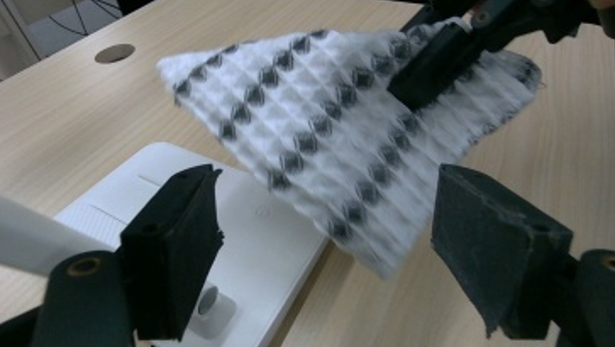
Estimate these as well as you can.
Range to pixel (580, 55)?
About 371 millimetres
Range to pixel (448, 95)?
About 185 millimetres
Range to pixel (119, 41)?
About 470 millimetres
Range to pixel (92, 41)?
About 479 millimetres
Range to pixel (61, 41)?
About 1863 millimetres
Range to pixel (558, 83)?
About 340 millimetres
